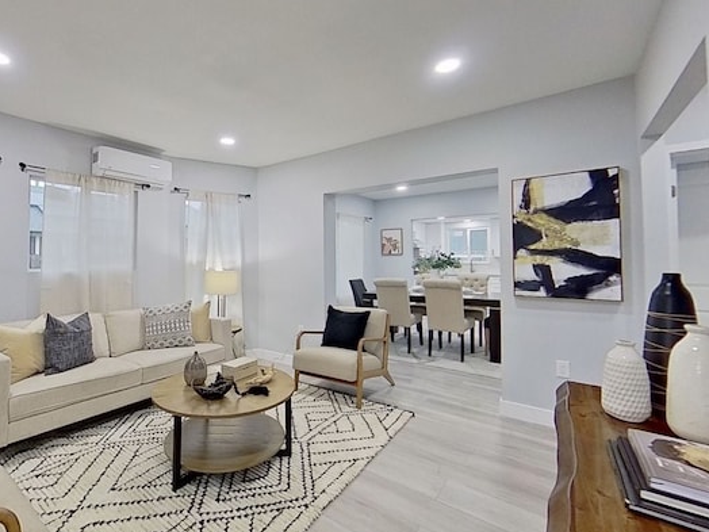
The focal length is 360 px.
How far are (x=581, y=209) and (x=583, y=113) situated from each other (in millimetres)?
728

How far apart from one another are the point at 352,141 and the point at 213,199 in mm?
1936

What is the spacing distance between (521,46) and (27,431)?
401 cm

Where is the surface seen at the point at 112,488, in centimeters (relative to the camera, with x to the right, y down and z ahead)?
(-139, 128, 200)

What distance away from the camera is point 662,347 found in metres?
1.23

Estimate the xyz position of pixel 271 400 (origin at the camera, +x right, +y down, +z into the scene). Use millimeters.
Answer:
(-517, 829, 2196)

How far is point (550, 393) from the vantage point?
115 inches

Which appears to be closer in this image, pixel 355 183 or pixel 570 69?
pixel 570 69

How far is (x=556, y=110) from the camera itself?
9.53ft

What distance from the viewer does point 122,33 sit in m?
2.00

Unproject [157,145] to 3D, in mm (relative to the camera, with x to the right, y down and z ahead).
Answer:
(-2148, -1309, 3878)

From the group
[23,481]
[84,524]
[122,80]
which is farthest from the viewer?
[122,80]

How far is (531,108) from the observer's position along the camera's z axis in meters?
3.01

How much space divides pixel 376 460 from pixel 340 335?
1.43 metres

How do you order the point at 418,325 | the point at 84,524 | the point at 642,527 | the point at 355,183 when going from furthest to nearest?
the point at 418,325 > the point at 355,183 > the point at 84,524 > the point at 642,527

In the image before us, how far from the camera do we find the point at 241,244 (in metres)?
4.80

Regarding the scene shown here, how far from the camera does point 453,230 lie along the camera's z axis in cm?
812

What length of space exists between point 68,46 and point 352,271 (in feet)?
19.2

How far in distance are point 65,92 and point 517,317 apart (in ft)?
13.0

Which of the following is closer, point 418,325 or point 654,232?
point 654,232

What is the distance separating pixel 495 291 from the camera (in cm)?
732

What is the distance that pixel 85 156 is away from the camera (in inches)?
139
